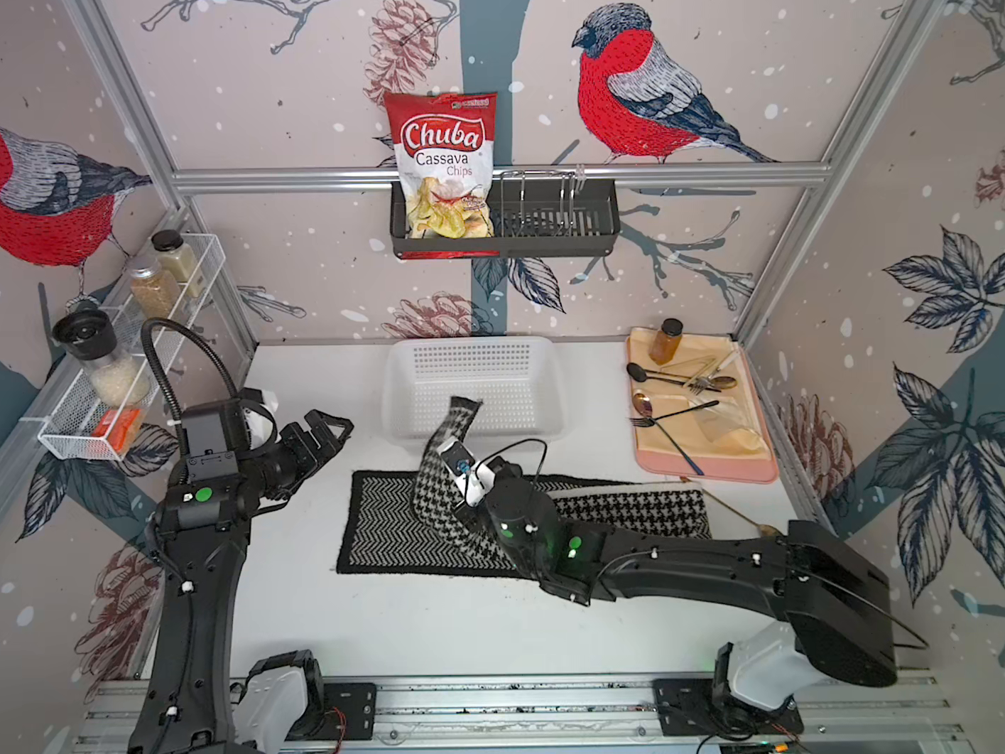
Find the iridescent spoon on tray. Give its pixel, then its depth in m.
(719, 380), 1.137 m
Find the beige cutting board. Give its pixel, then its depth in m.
(704, 399), 1.109 m
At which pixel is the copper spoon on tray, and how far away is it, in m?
(640, 402), 1.089 m
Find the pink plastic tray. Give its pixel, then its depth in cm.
(707, 418), 107.9 cm
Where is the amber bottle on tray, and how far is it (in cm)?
(664, 345), 114.6 cm
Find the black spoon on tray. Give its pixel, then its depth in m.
(636, 371), 1.153 m
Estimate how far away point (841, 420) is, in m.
0.960
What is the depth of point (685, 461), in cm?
101.6
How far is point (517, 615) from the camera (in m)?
0.855
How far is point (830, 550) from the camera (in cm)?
46.0
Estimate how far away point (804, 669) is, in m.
0.491
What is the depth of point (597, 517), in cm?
93.2
